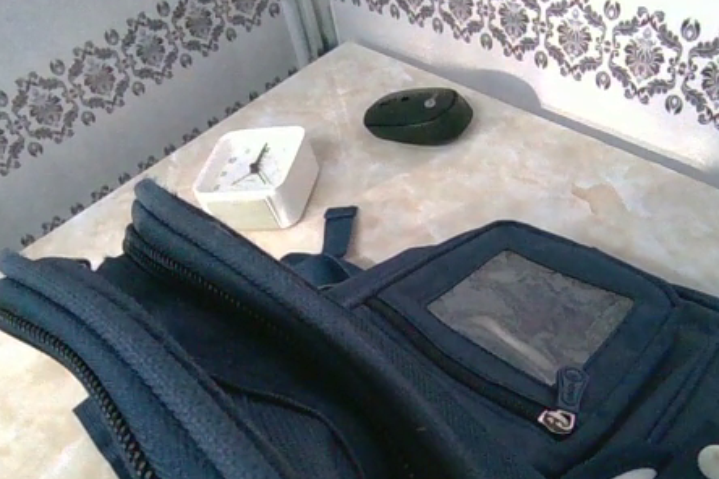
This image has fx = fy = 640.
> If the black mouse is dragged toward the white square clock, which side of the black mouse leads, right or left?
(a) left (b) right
(a)
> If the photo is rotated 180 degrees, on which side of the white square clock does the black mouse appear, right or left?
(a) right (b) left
(b)
